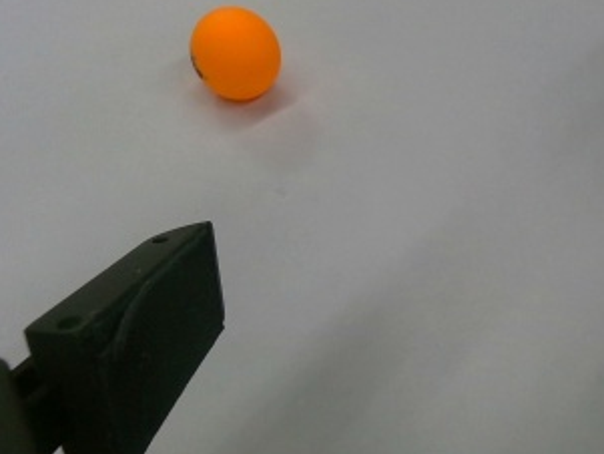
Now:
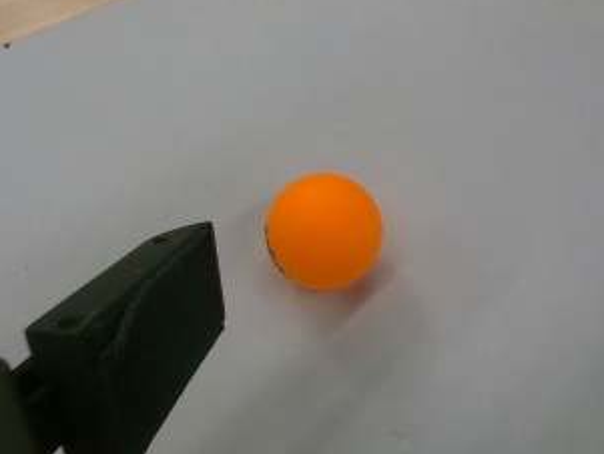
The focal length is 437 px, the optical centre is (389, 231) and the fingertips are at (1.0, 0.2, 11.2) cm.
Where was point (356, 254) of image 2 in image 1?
[261, 74]
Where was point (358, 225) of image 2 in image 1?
[263, 52]
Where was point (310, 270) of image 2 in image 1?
[226, 83]
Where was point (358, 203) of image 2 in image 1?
[262, 35]
